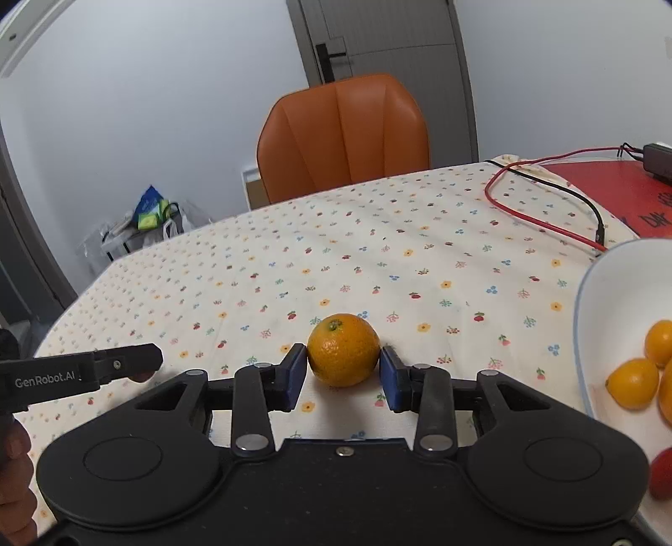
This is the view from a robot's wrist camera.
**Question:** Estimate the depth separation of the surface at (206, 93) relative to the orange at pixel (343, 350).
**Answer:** about 1.30 metres

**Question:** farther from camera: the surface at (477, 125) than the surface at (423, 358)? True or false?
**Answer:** true

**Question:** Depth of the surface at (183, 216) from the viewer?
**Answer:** about 1.59 metres

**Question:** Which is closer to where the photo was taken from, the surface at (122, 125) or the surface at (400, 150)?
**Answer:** the surface at (400, 150)

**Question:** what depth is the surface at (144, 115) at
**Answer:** about 1.46 metres

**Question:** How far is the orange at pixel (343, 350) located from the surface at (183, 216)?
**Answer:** about 1.75 metres

